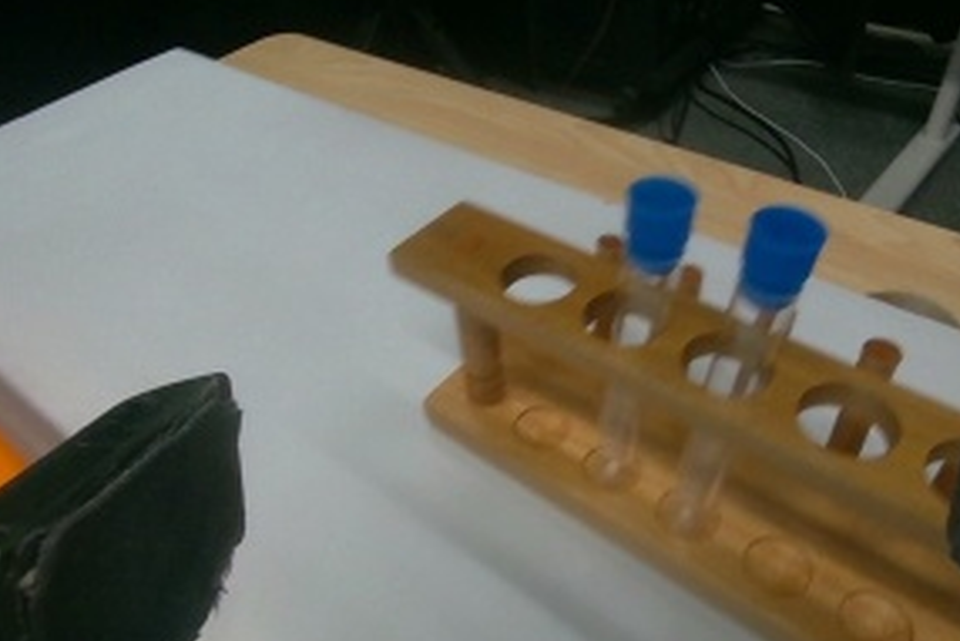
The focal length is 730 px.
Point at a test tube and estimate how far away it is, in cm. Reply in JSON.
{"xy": [783, 229], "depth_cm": 15.4}
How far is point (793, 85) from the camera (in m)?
1.77
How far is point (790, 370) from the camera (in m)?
0.18
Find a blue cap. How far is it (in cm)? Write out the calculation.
Position in the image: (659, 196)
Endpoints: (648, 269), (665, 180)
Apparent span = √((665 - 648)² + (269 - 180)²) = 91 px
True span ≈ 2.0 cm
Distance from the camera = focal length × true span / apparent span = 730 × 2.0 / 91 = 16.0 cm
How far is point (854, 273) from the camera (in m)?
0.36
